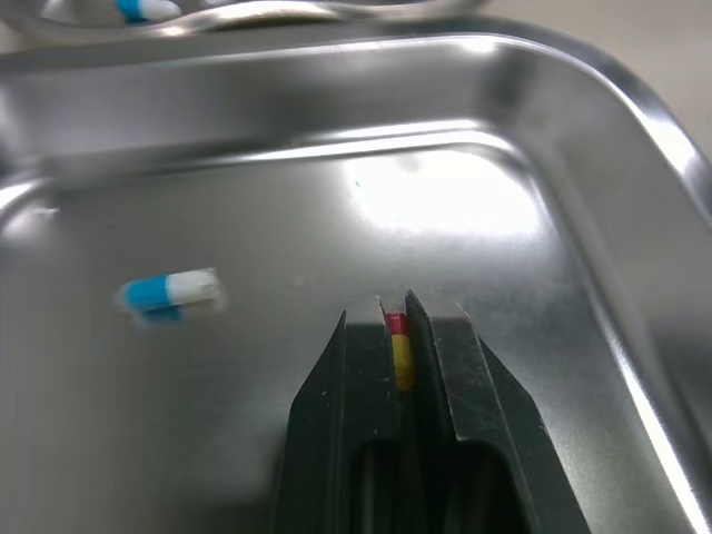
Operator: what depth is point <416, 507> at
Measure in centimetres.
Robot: 7.2 cm from the camera.
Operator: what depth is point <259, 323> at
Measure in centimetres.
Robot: 10.6 cm from the camera.
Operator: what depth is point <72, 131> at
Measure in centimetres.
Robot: 12.4 cm from the camera.
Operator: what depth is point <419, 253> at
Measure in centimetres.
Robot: 11.7 cm from the camera.
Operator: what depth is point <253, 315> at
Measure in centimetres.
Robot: 10.7 cm from the camera.
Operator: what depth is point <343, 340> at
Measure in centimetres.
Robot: 7.6 cm from the camera.
